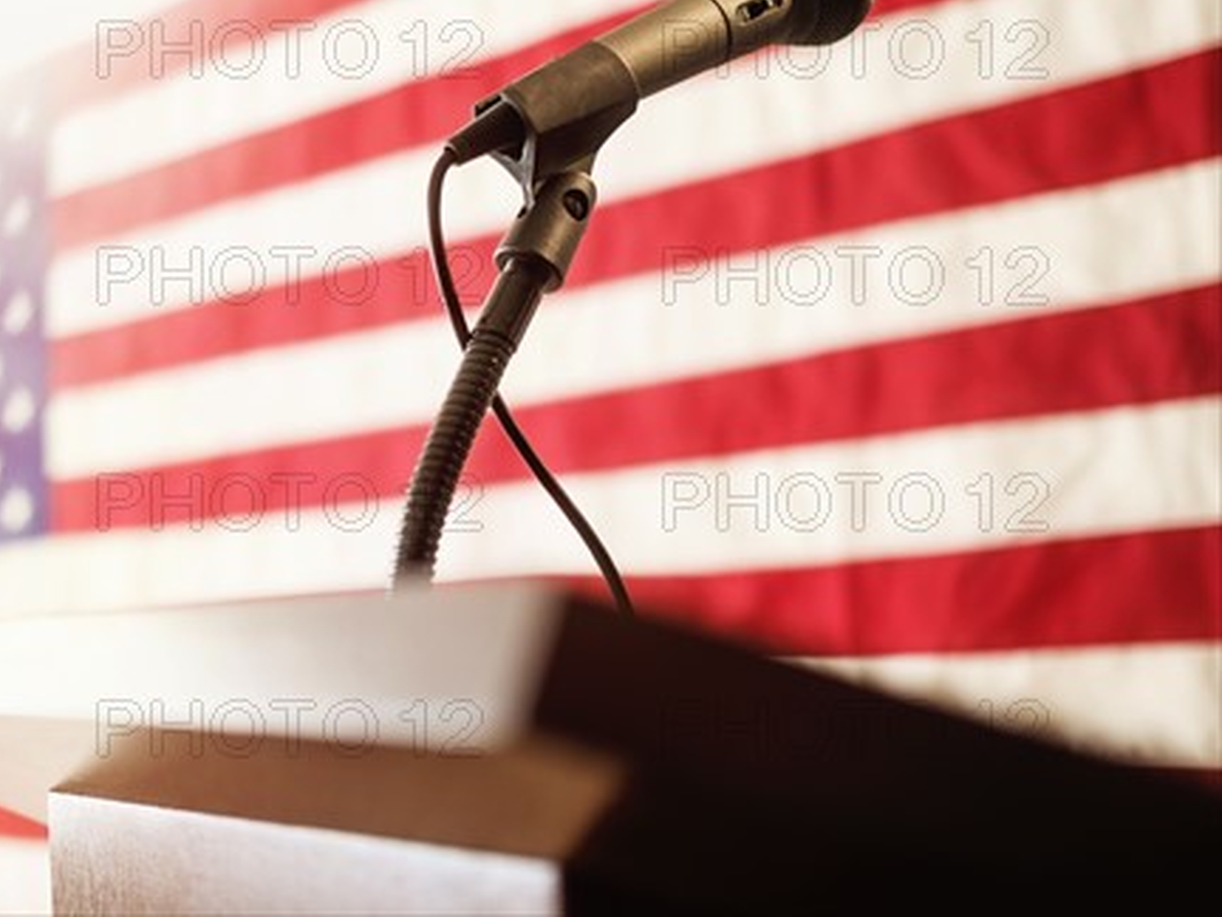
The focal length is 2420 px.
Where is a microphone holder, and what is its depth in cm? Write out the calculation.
Location: (493, 352)
Endpoints: (391, 584), (595, 154)
Span in pixels = √((595 − 391)² + (584 − 154)²) = 476 px
Physical span ≈ 17.6 cm
Distance = focal length × physical span / span in pixels = 2420 × 17.6 / 476 = 89.5 cm
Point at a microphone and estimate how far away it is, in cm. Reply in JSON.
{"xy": [683, 41], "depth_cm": 98.6}
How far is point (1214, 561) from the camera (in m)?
1.43
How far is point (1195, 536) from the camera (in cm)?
144.0
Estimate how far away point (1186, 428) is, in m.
1.46
